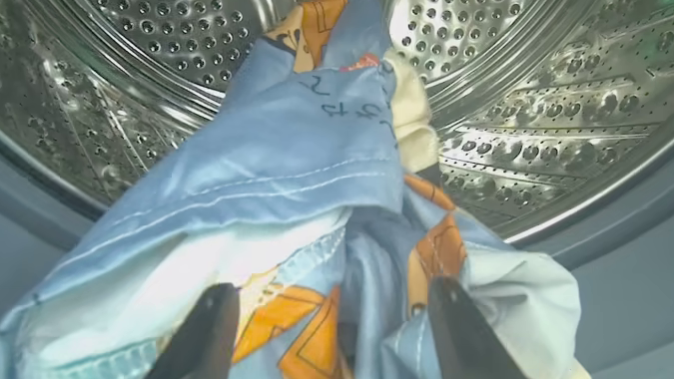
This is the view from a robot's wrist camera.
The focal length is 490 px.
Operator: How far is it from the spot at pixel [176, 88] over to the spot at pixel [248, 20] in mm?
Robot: 92mm
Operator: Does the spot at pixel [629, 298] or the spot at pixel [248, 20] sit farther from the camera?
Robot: the spot at pixel [248, 20]
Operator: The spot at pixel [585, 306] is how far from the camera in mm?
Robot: 192mm
